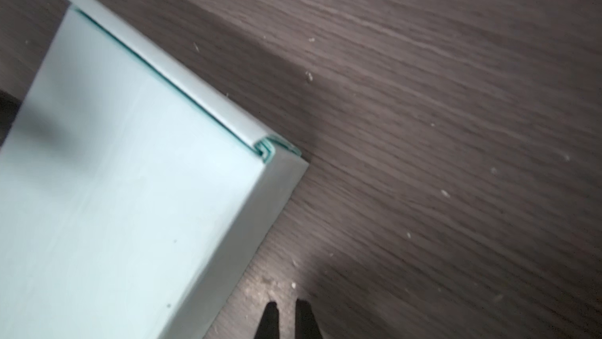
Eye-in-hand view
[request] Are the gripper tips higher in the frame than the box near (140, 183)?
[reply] No
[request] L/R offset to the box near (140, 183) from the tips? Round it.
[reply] Left by 0.05 m
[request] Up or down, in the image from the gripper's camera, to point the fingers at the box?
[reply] Up
